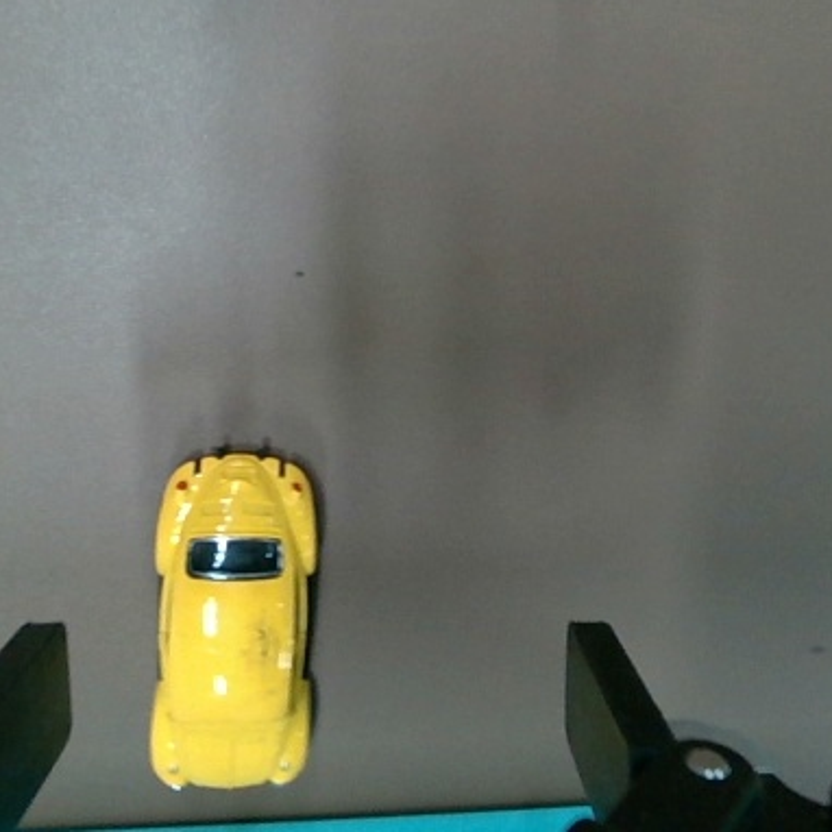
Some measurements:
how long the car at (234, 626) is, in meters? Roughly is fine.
0.10 m.

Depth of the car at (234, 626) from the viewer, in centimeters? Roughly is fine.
Depth: 23 cm.

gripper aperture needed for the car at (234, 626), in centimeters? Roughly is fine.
I'd say 4 cm.

